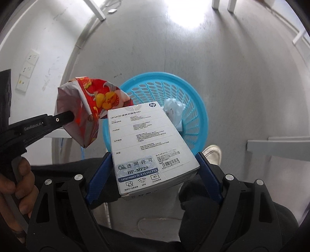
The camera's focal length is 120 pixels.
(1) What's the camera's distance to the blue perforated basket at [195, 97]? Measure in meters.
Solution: 0.268
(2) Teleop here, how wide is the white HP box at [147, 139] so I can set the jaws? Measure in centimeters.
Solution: 7.6
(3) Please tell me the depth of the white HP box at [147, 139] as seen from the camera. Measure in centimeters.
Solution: 12.6
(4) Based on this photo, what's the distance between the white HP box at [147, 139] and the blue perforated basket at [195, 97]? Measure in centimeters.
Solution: 19.5
